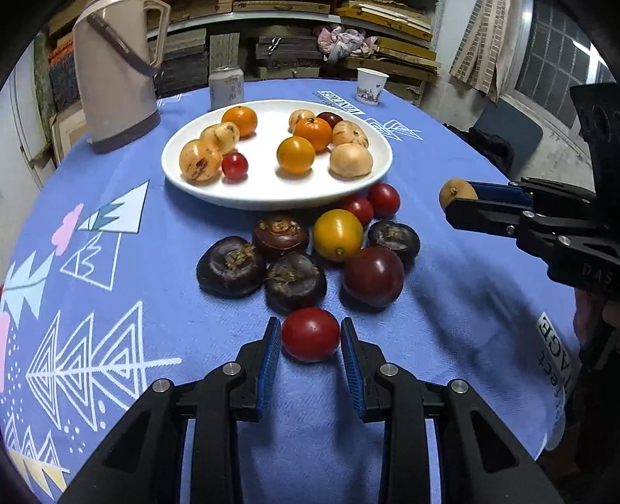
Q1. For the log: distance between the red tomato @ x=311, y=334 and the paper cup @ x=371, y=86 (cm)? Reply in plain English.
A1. The estimated distance from the paper cup to the red tomato @ x=311, y=334 is 54.4cm.

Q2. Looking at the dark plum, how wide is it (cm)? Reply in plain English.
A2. Width-wise, the dark plum comes in at 4.0cm.

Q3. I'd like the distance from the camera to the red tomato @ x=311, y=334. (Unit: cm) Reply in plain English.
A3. The depth of the red tomato @ x=311, y=334 is 11.9cm.

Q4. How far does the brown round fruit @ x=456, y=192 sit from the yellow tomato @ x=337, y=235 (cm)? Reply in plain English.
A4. The real-world distance between the yellow tomato @ x=337, y=235 and the brown round fruit is approximately 8.2cm.

